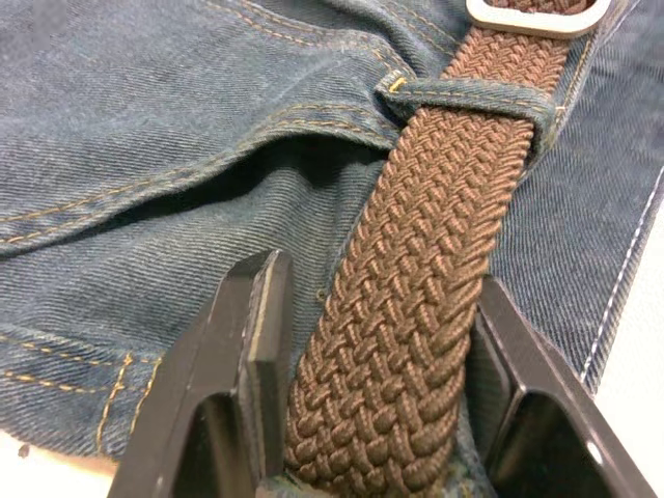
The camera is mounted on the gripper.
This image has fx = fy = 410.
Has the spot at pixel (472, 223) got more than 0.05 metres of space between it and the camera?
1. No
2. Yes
2
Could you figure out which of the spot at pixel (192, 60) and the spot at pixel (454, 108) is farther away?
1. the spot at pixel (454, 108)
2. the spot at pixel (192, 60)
2
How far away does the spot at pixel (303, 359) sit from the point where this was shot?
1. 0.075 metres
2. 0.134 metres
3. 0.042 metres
1
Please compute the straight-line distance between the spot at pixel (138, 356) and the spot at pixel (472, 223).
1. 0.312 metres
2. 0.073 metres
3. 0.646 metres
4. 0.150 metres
2
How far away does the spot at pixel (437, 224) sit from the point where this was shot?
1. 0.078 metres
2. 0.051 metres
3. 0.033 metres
1
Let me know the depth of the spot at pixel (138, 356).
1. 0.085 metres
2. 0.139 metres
1
